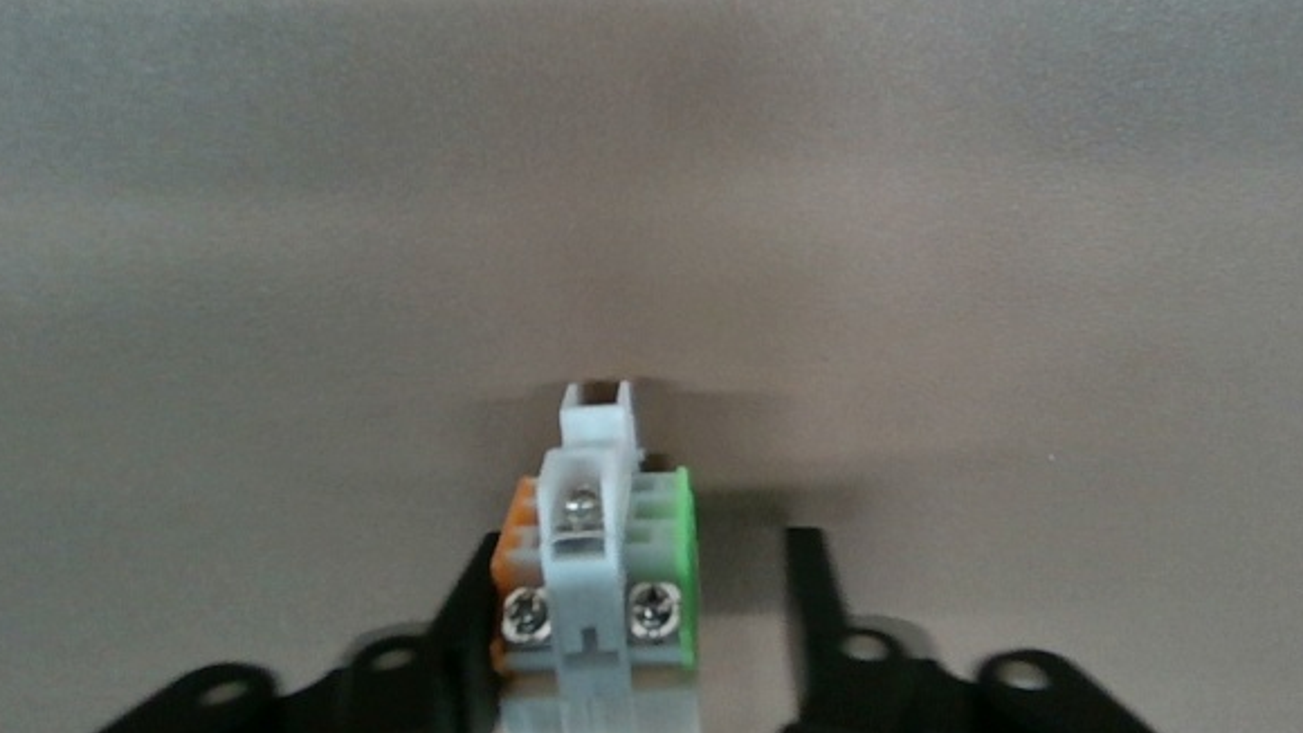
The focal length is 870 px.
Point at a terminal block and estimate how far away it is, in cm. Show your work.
Position in the image: (596, 558)
Edges: (496, 582), (698, 579)
Size in pixels = √((698 - 496)² + (582 - 579)²) = 202 px
Real size ≈ 3.1 cm
Depth = focal length × real size / size in pixels = 870 × 3.1 / 202 = 13.4 cm
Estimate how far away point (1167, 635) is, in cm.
17.1
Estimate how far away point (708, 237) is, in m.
0.143
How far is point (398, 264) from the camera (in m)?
0.144
